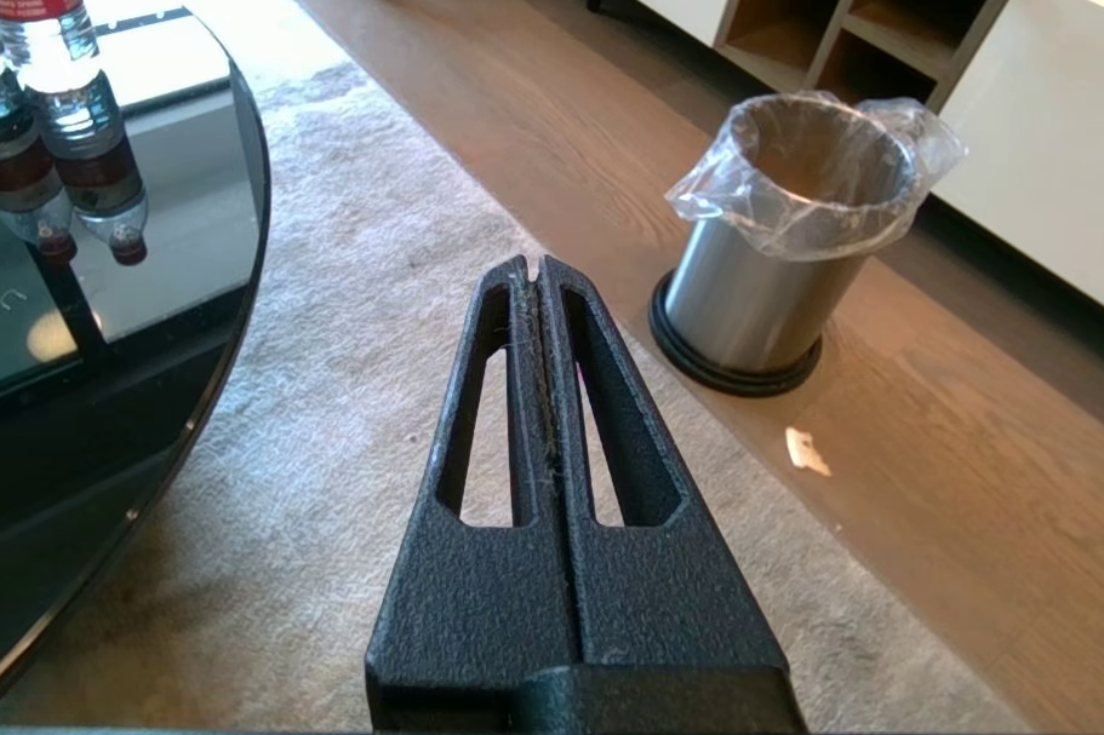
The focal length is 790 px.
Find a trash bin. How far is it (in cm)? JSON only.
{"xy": [848, 159], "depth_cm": 90.6}
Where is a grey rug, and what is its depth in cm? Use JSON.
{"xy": [213, 643], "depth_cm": 77.1}
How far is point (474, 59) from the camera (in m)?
1.485
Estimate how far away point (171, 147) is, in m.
0.568
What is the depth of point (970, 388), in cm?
104.1
